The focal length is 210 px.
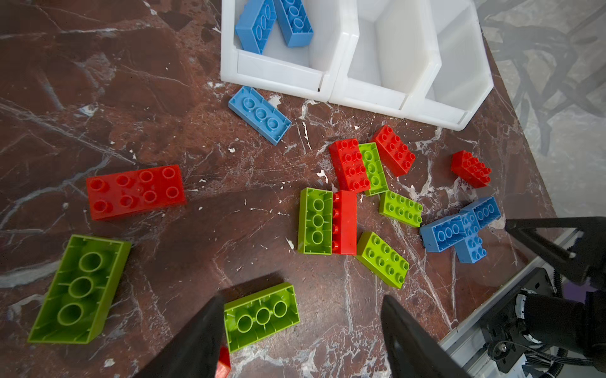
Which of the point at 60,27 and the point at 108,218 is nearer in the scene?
the point at 108,218

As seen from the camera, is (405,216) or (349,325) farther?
(405,216)

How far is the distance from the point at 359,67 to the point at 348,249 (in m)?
0.25

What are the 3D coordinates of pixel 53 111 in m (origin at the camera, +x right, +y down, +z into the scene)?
(-0.209, -0.060, 0.178)

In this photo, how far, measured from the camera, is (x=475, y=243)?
0.31m

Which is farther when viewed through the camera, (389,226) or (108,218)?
(389,226)

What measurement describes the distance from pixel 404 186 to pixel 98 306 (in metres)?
0.34

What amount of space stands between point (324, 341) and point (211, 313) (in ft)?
0.61

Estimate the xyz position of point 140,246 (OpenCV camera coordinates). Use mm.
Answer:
(-139, 47, 183)

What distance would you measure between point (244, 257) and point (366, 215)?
15.8 centimetres

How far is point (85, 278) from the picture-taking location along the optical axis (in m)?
0.15

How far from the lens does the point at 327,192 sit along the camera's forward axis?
234mm

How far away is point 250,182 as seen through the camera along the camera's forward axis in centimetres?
22.8

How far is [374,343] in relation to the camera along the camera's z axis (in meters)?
0.24

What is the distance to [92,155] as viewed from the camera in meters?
0.18

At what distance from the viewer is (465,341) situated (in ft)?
0.96

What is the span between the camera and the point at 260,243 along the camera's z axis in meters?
0.22
